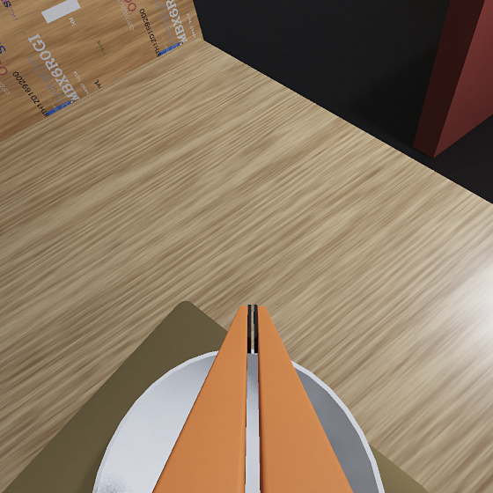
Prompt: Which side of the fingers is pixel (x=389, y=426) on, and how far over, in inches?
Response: Right 3.9in

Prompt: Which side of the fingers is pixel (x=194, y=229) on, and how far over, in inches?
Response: Left 2.5in

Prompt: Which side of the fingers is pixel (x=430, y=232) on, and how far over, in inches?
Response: Right 6.6in

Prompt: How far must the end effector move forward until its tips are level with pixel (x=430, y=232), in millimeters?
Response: 178mm

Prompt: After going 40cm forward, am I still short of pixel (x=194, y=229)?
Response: No

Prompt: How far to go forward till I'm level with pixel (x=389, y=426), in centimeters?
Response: 3.9cm

